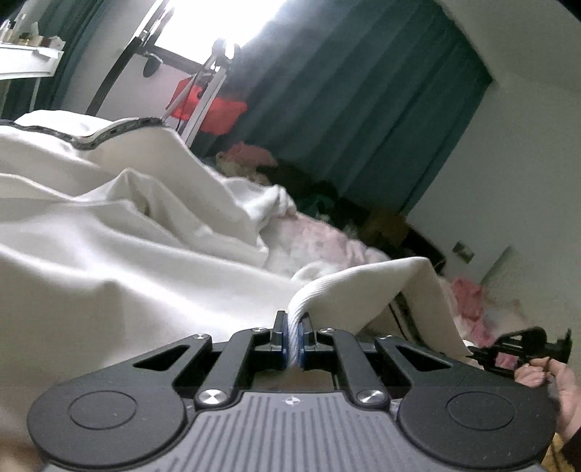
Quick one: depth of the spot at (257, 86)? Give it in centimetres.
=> 135.5cm
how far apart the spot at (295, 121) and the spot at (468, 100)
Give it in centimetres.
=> 153.4cm
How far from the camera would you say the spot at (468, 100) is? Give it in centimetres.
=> 168.8cm
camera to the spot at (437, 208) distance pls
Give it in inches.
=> 75.2in
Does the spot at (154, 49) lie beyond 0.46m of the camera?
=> Yes
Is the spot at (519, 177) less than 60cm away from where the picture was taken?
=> No
